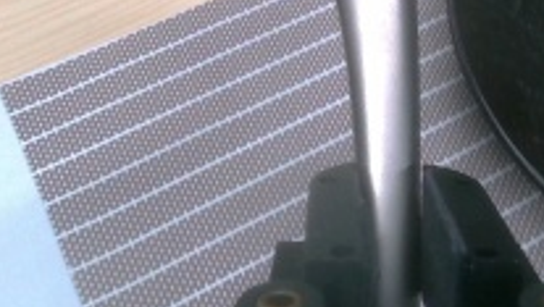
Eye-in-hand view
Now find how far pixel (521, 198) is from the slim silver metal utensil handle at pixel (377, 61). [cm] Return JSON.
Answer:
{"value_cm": 10.9}
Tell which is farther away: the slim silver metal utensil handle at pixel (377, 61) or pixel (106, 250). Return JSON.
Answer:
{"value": "pixel (106, 250)"}
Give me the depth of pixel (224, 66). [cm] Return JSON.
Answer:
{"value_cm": 21.4}
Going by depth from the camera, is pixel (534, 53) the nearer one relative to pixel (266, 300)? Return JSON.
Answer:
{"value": false}
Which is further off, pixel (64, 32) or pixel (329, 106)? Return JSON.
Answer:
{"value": "pixel (64, 32)"}
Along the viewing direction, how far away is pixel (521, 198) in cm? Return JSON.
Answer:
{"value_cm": 18.4}
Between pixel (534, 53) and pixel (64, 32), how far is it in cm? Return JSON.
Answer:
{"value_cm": 18.6}
